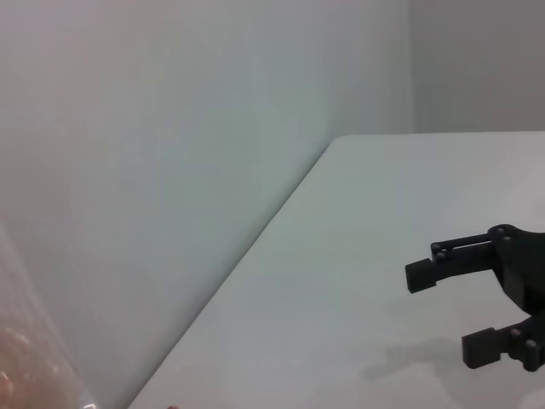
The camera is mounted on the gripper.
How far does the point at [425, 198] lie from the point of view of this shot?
approx. 62 cm
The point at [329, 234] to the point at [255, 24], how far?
approx. 25 cm
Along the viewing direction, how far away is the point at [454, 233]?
approx. 55 cm
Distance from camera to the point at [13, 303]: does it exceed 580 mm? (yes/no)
no
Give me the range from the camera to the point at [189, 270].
approx. 51 cm
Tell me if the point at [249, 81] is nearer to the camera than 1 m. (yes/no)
yes
